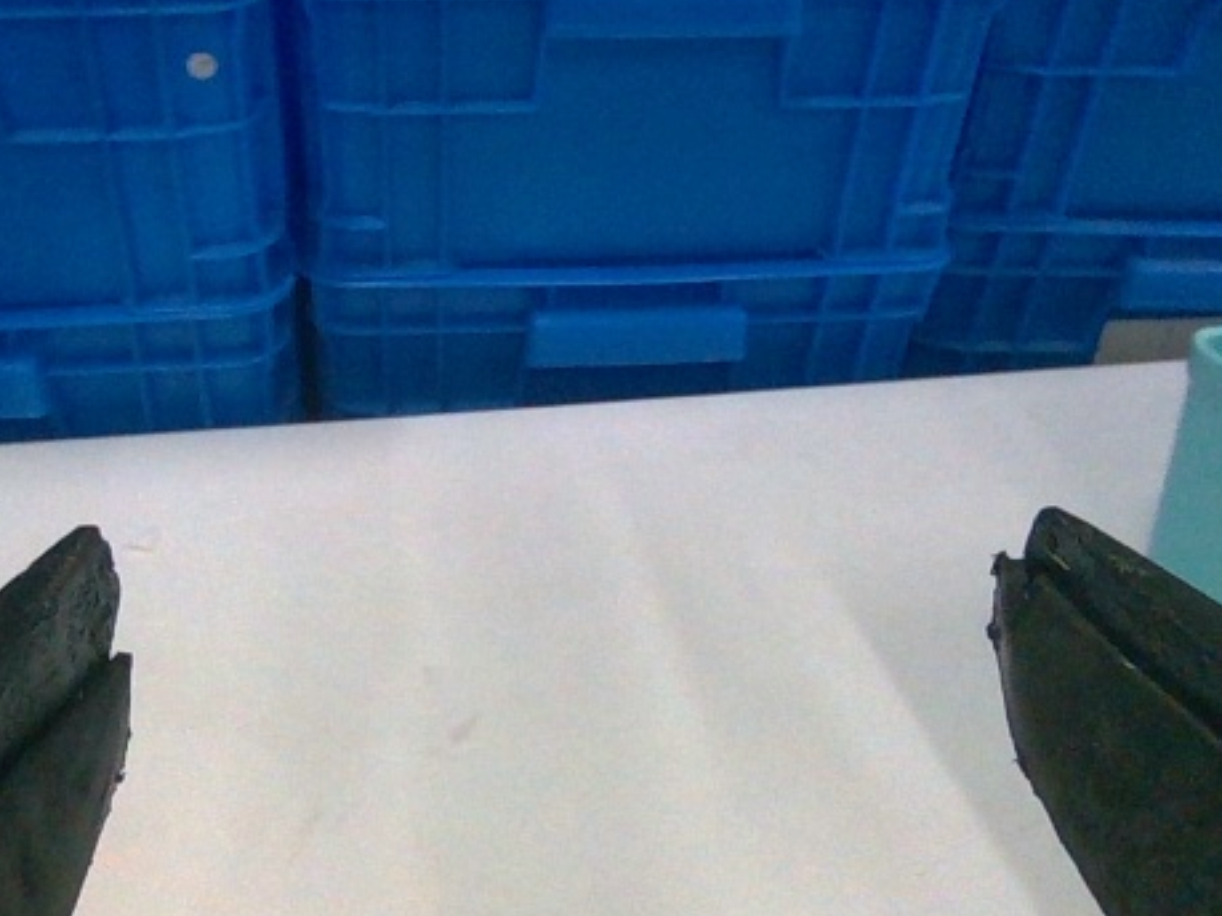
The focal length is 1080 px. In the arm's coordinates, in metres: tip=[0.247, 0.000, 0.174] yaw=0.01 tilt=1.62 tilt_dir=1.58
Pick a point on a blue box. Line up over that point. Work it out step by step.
Blue box: at (459, 342)
Going straight down, the gripper lands: below the image
Gap right in the image ≈ -0.013 m
Gap up in the image ≈ 0.374 m
Image right, in the arm's axes = (cos(yaw), sin(yaw)) = (cos(0.01), sin(0.01)) = (1.000, 0.010)
Image up, in the arm's axes = (-sin(yaw), cos(yaw)) = (-0.010, 1.000)
Move = gap right × image right + gap up × image up = -0.013 × (1.000, 0.010) + 0.374 × (-0.010, 1.000) = (-0.017, 0.374) m
Target = tip + move = (0.247, 0.000) + (-0.017, 0.374) = (0.230, 0.374) m
Length of the move = √((-0.017)² + 0.374²) = 0.374 m
Lined up already (within 0.02 m)? 0.374 ≥ 0.02, so no
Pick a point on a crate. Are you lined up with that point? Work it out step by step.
Crate: at (618, 75)
Going straight down, the gripper lands: below the image
Gap right in the image ≈ 0.056 m
Gap up in the image ≈ 0.375 m
Image right, in the arm's axes = (cos(yaw), sin(yaw)) = (cos(0.01), sin(0.01)) = (1.000, 0.010)
Image up, in the arm's axes = (-sin(yaw), cos(yaw)) = (-0.010, 1.000)
Move = gap right × image right + gap up × image up = 0.056 × (1.000, 0.010) + 0.375 × (-0.010, 1.000) = (0.052, 0.376) m
Target = tip + move = (0.247, 0.000) + (0.052, 0.376) = (0.299, 0.376) m
Length of the move = √(0.052² + 0.376²) = 0.380 m
Lined up (within 0.02 m)? 0.380 ≥ 0.02, so no
